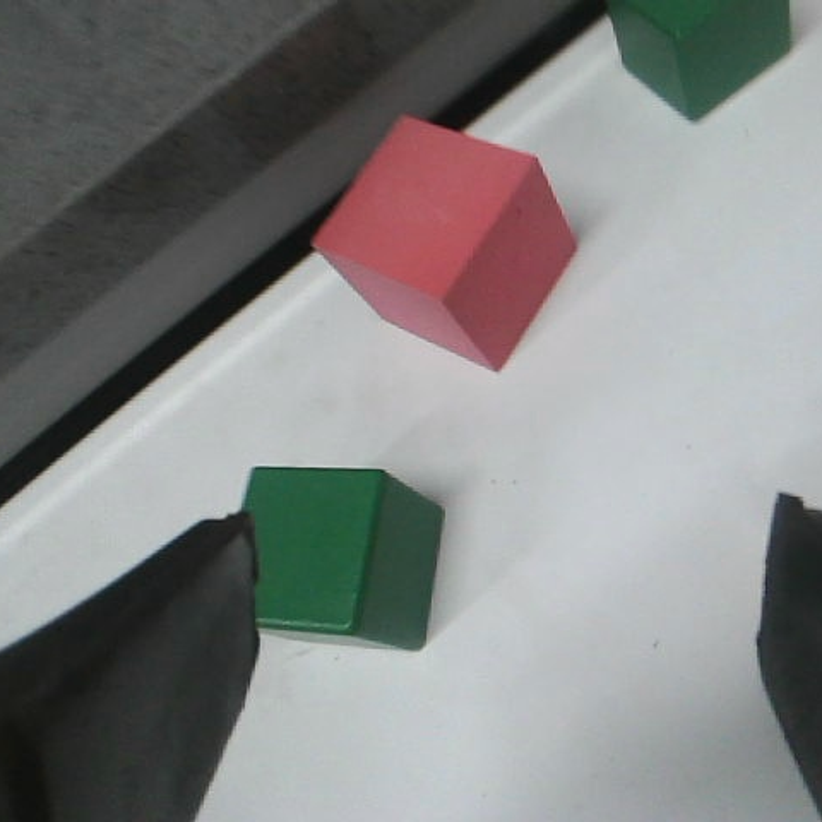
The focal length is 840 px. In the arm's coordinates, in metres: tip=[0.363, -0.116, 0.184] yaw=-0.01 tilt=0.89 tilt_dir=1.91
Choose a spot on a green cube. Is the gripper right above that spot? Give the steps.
Green cube: at (339, 557)
Where the gripper would land: (681, 715)
Offset right in the picture: about -0.085 m
Offset up in the picture: about 0.038 m
Picture right, in the arm's axes = (cos(yaw), sin(yaw)) = (cos(-0.01), sin(-0.01)) = (1.000, -0.010)
Picture up, in the arm's axes = (-sin(yaw), cos(yaw)) = (0.010, 1.000)
Move = offset right * picture right + offset up * picture up = -0.085 * (1.000, -0.010) + 0.038 * (0.010, 1.000) = (-0.085, 0.039) m
Target = tip + move = (0.363, -0.116) + (-0.085, 0.039) = (0.278, -0.077) m
Distance to move = sqrt((-0.085)^2 + 0.039^2) = 0.094 m
Lined up (within 0.02 m)? 0.094 >= 0.02, so no
